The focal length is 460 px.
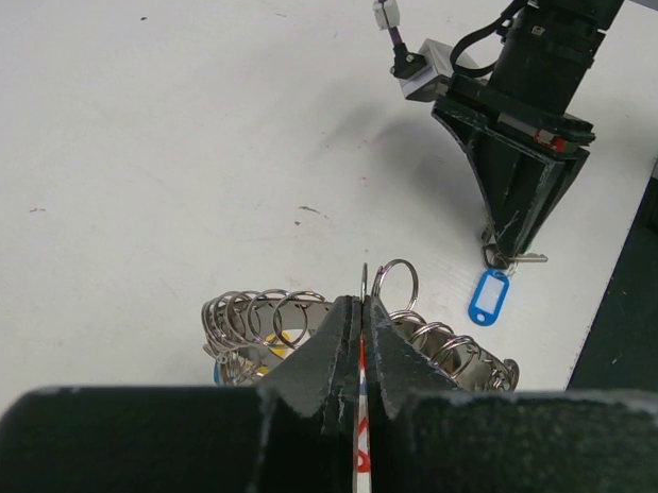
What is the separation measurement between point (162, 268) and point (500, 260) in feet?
0.850

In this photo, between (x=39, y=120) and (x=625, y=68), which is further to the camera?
(x=625, y=68)

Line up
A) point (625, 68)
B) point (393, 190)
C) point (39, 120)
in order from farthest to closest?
point (625, 68), point (39, 120), point (393, 190)

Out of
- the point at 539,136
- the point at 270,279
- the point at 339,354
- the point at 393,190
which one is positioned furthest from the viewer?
the point at 393,190

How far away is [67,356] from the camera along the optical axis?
32.1 centimetres

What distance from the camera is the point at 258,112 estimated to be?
443 mm

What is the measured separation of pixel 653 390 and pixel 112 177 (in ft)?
1.475

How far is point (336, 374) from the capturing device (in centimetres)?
8.4

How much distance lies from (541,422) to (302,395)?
0.046 meters

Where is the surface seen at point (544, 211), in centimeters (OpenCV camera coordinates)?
(15.5, -2.5, 32.0)

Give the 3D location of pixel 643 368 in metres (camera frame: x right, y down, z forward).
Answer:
(0.229, 0.088, 0.314)

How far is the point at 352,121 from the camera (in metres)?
0.437

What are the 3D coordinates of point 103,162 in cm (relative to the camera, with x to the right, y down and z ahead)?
(-19.1, -7.2, 40.9)

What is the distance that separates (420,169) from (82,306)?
28.6cm

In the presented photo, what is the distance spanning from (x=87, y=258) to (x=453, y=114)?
290mm

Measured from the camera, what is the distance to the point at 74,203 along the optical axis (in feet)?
1.268

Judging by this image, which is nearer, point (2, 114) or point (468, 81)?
point (468, 81)

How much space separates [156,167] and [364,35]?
0.875 feet

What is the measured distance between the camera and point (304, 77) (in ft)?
1.539

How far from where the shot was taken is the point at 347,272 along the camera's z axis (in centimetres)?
35.3

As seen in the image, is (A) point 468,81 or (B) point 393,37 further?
(B) point 393,37

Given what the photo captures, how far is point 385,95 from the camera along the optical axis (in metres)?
0.456

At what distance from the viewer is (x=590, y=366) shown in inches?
12.43
